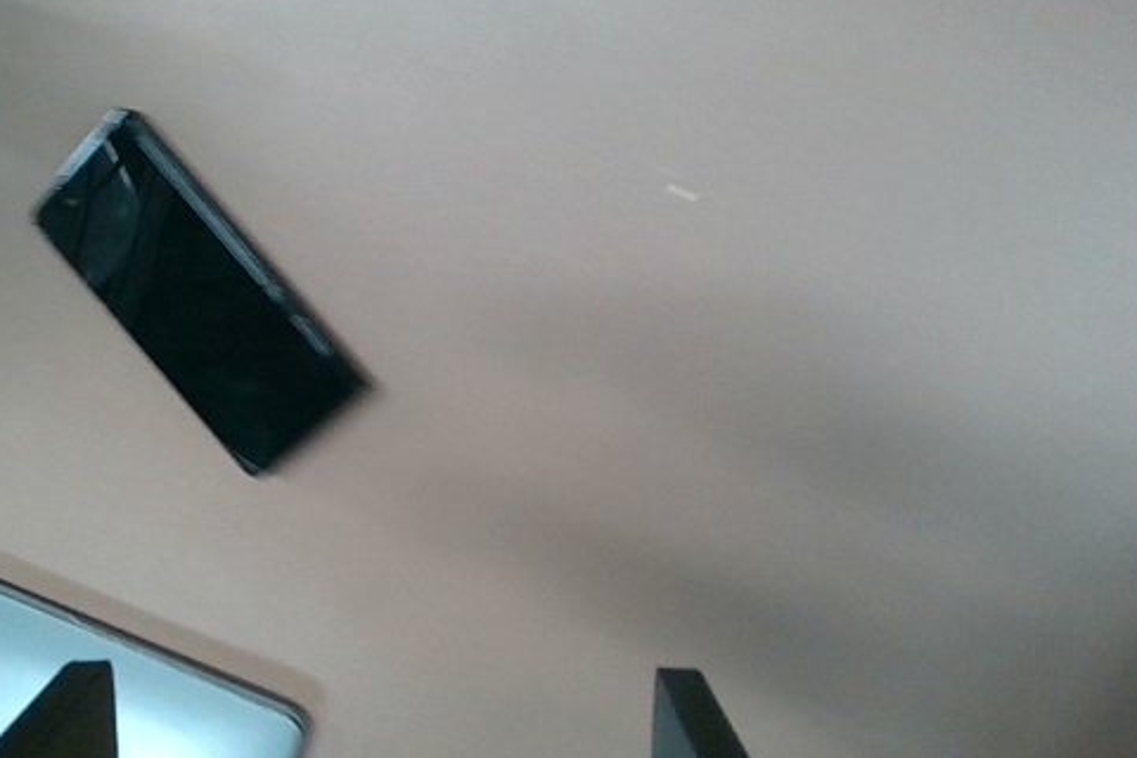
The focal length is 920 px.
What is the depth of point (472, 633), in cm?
42.1
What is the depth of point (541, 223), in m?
0.372
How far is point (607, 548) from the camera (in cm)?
39.9
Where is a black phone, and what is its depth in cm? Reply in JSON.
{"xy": [145, 235], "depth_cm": 40.1}
